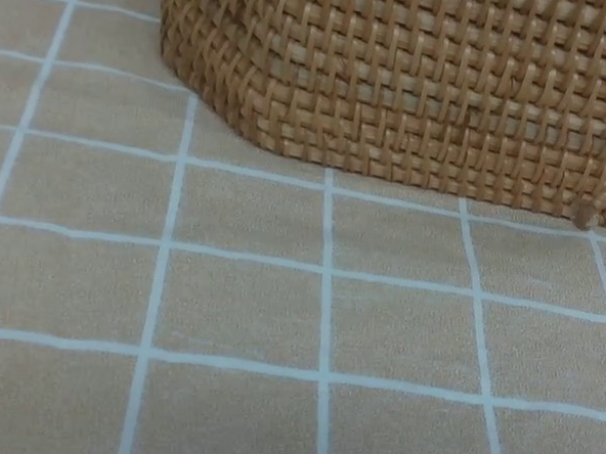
**Question:** What's the depth of the spot at pixel column 521, row 437 in this frame?
**Answer:** 247mm.

**Question:** I want the one farther from the camera, the spot at pixel column 327, row 127 or the spot at pixel column 325, row 371.
**Answer:** The spot at pixel column 327, row 127.

**Question:** If I'm looking through this camera, how far away is the basket wall at column 545, row 61?
**Answer:** 278mm.

**Question:** Guess how far the spot at pixel column 520, row 232 is from the lens.
**Answer:** 311mm.

